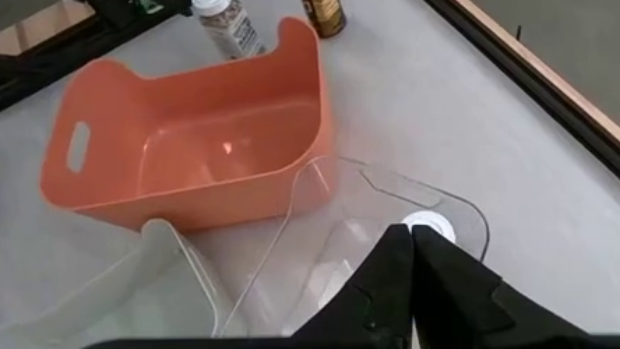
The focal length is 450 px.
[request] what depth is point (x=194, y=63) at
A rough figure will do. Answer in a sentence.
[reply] From where the picture was taken, point (x=194, y=63) is about 66 cm away.
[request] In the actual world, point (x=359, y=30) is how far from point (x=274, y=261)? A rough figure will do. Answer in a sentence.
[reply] The distance of point (x=359, y=30) from point (x=274, y=261) is about 32 cm.
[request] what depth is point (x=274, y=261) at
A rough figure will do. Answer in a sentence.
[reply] The distance from the camera to point (x=274, y=261) is 48 cm.
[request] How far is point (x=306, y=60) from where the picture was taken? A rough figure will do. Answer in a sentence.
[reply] The estimated depth of point (x=306, y=60) from the camera is 50 cm.
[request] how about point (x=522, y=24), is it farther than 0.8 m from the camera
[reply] yes
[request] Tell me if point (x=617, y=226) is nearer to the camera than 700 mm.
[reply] yes
